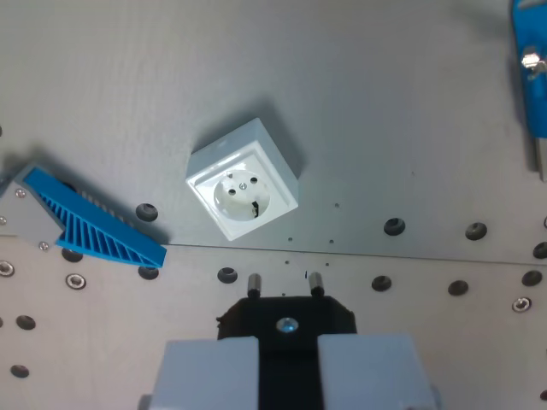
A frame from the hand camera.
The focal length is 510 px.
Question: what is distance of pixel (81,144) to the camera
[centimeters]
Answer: 40.4 centimeters

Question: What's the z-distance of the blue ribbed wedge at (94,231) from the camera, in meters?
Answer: 0.412 meters

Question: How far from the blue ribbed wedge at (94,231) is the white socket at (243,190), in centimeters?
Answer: 12.6 centimeters

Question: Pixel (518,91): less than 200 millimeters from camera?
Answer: no

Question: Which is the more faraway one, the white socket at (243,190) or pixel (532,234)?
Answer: pixel (532,234)

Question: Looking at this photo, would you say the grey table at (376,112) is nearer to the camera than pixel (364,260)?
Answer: yes

